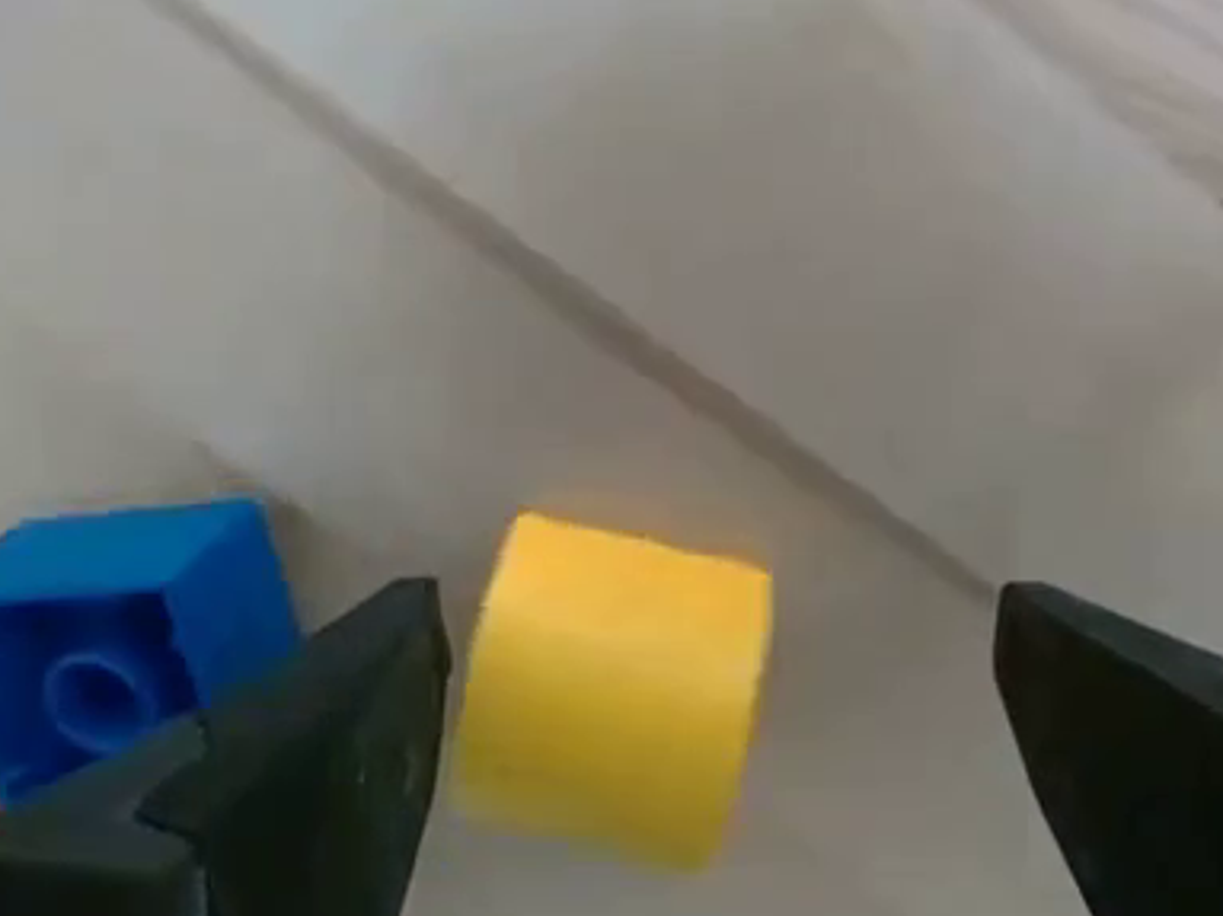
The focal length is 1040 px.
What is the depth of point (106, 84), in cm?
10.7
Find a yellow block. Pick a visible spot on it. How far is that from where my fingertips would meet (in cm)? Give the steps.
Where the fingertips would meet: pixel (731, 622), depth ~ 10.9 cm
Yellow block: pixel (624, 627), depth ~ 10.7 cm
Forward = object depth - fingertip depth = 10.7 - 10.9 = -0.2 cm
Right of the fingertips ~ -1.1 cm
Down from the fingertips ~ 0.0 cm
Straight-line distance = sqrt(forward**2 + right**2 + down**2) = sqrt((-0.2)**2 + (-1.1)**2 + 0.0**2) = 1.1 cm
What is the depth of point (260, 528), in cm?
12.1
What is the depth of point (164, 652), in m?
0.11
